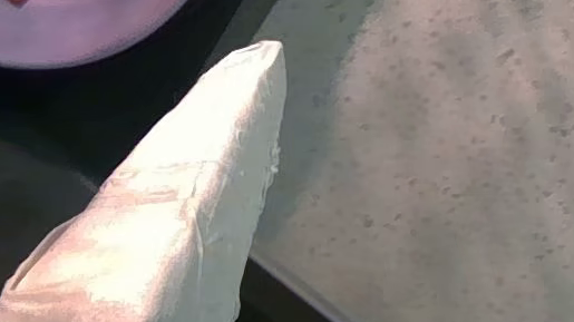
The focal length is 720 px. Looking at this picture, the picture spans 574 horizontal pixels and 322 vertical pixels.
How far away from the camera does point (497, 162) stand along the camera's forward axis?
27.0cm

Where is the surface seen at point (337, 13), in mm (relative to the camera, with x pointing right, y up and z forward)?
(19, 56, 277)

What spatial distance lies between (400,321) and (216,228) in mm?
240

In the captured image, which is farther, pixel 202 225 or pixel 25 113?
pixel 25 113

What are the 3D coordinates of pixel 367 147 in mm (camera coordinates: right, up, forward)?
(33, 5, 296)

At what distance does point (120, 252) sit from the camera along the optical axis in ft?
0.288

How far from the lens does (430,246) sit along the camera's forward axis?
11.82 inches

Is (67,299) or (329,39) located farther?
(329,39)

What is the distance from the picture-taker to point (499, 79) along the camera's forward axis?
256 mm

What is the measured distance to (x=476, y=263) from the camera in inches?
11.51

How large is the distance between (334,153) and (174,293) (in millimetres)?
222

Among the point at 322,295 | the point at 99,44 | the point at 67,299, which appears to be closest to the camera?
the point at 67,299

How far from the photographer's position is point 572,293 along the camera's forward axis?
0.274 metres

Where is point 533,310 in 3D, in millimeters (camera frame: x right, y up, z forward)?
(101, -62, 286)

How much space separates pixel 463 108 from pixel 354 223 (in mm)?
75

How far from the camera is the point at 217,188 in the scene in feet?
0.321

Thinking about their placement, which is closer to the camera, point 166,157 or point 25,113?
point 166,157

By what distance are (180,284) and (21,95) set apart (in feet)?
0.744

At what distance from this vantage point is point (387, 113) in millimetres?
285

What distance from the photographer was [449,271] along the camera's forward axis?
11.82 inches

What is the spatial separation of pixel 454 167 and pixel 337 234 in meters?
0.066

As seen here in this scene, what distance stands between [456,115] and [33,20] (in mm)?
147

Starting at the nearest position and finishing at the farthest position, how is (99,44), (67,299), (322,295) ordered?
(67,299) < (99,44) < (322,295)
